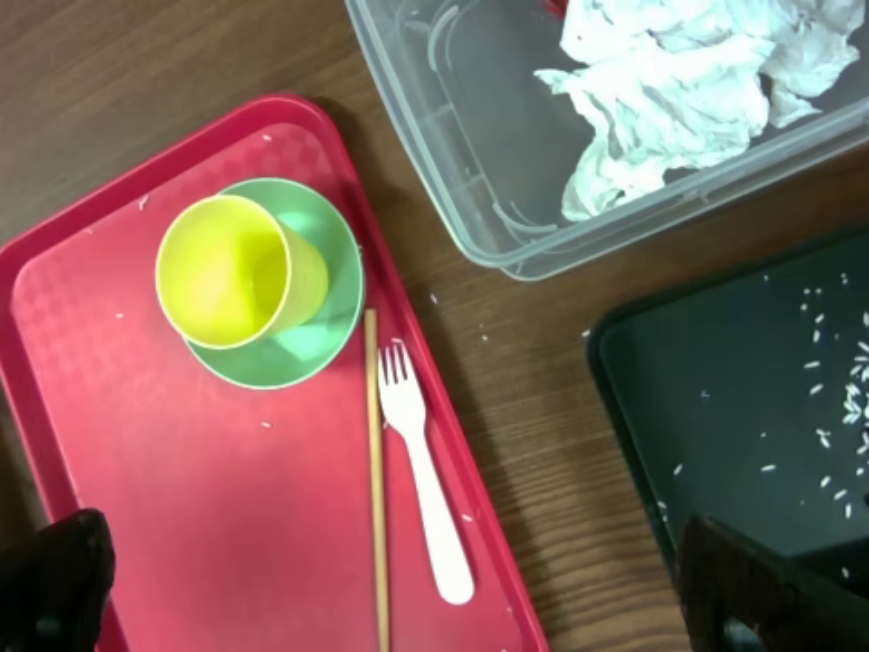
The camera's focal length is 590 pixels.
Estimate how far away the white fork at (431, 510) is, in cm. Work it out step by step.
Actual span ≈ 15.8 cm
Opposite edges: (387, 348), (457, 603)
Apparent span = sqrt((457 - 387)^2 + (603 - 348)^2) = 264 px
Depth = focal length * actual span / apparent span = 590 * 15.8 / 264 = 35.3 cm
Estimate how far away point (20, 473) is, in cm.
44.0
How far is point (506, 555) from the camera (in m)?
0.339
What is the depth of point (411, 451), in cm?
35.4
